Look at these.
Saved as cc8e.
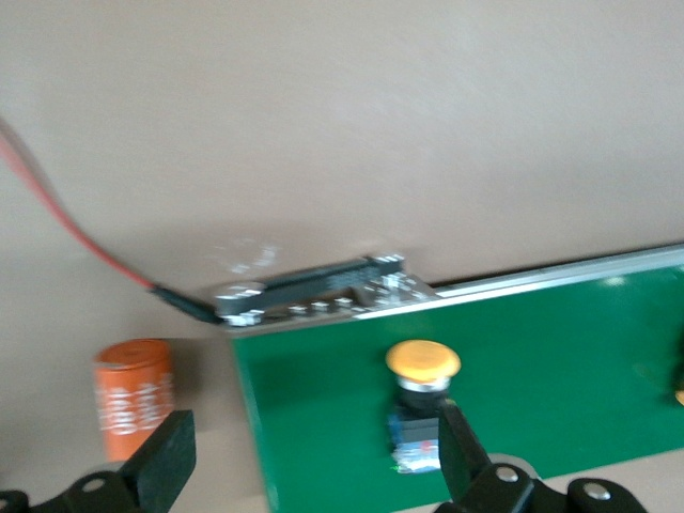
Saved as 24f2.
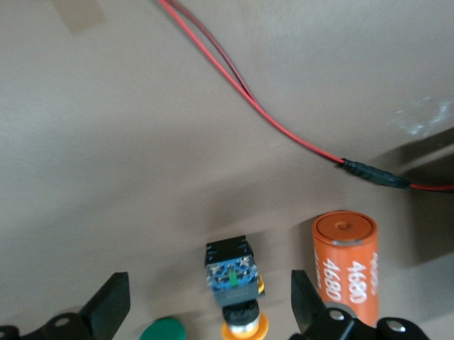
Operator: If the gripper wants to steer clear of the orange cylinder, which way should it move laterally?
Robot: left
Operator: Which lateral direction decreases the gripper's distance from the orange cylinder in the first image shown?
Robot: left
